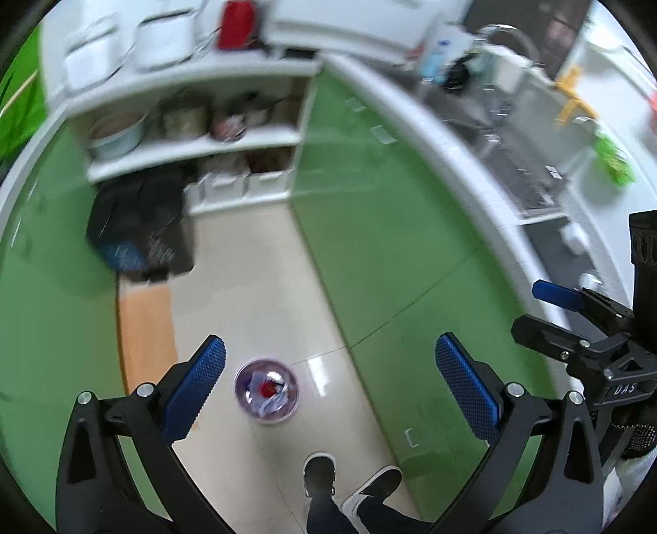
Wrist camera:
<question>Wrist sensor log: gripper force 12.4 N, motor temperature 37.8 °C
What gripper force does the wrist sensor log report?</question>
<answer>The log reports a gripper force of 12.4 N.</answer>
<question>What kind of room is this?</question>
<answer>A kitchen</answer>
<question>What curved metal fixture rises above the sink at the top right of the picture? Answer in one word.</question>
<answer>Faucet</answer>
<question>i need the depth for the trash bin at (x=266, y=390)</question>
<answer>78.3 cm.</answer>
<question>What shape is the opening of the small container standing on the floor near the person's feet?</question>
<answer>The opening of the container is round.</answer>
